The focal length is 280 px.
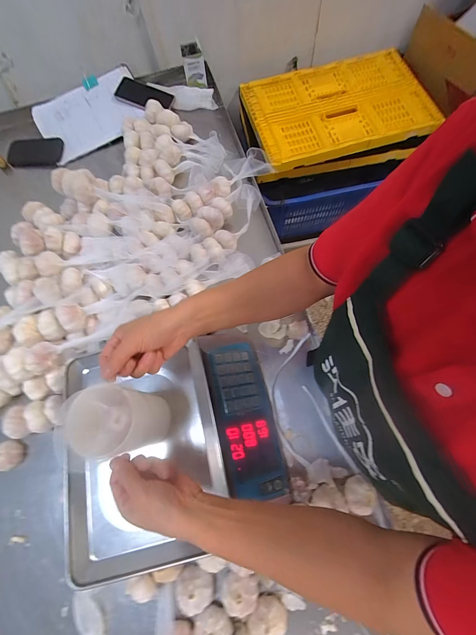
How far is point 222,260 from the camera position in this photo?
617 mm

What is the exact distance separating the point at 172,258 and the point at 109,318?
0.587ft

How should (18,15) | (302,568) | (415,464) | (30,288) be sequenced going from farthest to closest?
(18,15) > (30,288) > (302,568) > (415,464)

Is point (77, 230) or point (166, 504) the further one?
point (77, 230)

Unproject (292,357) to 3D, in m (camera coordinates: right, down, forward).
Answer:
(0.112, 0.082, 0.581)

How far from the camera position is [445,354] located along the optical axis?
0.207 meters

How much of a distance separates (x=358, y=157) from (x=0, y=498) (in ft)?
4.270

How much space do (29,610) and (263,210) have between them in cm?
88.5

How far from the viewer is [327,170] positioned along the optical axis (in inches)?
39.59

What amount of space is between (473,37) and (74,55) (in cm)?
124.6

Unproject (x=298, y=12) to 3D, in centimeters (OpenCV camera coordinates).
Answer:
(20.1, -100.7, 93.4)

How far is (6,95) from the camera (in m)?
0.874

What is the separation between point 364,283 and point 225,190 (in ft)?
1.665

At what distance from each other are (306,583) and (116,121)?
42.22 inches

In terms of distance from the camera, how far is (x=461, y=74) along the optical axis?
898 mm

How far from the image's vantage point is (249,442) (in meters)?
0.492

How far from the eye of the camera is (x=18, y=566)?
48.5cm

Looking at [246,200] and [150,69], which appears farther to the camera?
[150,69]

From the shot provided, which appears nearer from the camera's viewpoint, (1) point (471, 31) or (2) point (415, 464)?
(2) point (415, 464)

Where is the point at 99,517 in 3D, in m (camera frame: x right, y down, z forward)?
(-0.208, 0.300, 0.424)

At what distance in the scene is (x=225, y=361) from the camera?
0.526 meters

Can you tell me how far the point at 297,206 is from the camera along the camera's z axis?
1.070 meters

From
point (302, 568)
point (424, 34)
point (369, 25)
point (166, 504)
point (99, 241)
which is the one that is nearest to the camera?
point (302, 568)
